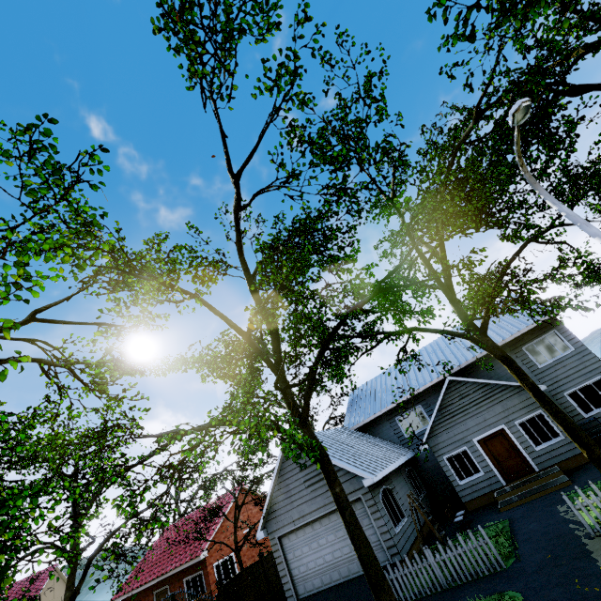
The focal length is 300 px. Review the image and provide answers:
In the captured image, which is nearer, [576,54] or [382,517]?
[576,54]

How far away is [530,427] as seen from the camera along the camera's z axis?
1471 cm

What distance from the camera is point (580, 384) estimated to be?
53.6 ft

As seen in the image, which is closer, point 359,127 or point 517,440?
point 359,127

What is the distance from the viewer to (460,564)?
1040 centimetres

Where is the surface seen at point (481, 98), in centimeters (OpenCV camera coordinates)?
(633, -709, 1052)

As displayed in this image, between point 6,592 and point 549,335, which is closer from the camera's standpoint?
point 6,592

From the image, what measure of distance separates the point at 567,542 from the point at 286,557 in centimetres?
1138

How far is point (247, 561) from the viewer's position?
2289cm

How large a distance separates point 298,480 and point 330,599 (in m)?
4.40

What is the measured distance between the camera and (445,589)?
9.53 m

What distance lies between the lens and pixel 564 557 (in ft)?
26.4

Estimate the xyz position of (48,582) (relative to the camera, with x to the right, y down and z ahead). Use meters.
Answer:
(-28.69, 32.10, 34.19)

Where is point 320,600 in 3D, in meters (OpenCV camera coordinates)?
(0.83, 12.36, 12.38)

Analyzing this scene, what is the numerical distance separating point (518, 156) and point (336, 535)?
15.8 meters

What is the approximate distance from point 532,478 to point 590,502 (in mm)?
6452

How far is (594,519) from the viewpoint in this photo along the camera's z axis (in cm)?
895

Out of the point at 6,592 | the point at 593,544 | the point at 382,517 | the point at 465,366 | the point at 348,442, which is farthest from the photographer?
the point at 465,366

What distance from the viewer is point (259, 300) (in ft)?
36.9

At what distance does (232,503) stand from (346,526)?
19.7m

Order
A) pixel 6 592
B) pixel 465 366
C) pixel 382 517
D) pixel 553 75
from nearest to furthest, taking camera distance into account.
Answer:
pixel 6 592 < pixel 553 75 < pixel 382 517 < pixel 465 366

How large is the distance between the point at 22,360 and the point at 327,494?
14.0m

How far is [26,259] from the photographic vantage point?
177 inches
